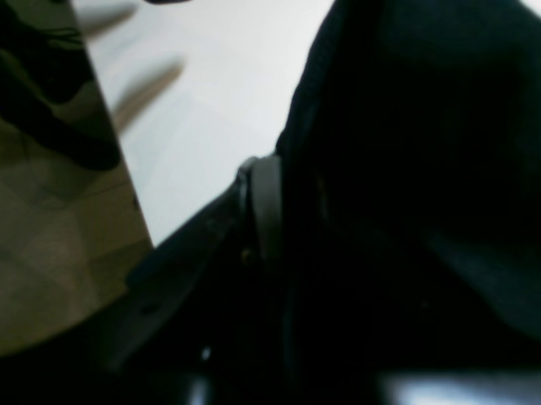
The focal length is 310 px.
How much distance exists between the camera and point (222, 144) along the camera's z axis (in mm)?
206

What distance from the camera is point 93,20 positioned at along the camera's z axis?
23.1cm

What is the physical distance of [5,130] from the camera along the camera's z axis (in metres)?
1.129

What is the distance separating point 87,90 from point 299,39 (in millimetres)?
1106

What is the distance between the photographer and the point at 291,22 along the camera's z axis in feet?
0.722

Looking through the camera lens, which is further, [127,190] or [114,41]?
[127,190]

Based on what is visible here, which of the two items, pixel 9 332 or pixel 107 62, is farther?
pixel 9 332

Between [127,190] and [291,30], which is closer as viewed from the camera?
[291,30]

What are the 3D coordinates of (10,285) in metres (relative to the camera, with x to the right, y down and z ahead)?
(-0.814, 0.262, 1.022)

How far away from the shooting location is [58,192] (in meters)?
1.070

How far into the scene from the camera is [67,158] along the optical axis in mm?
1091

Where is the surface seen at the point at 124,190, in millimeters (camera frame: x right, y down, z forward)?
(-476, -40, 1051)

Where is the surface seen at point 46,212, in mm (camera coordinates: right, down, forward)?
(-731, 32, 1060)

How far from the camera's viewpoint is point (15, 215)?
106.7 cm

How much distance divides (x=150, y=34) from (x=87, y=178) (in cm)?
99.4

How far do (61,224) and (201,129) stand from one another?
105.5 cm

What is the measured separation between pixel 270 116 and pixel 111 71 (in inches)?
4.64

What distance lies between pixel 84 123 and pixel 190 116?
1.037 meters

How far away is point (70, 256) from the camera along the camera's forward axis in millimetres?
1022

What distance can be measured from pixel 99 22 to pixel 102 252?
929 millimetres

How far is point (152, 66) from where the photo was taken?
222 mm
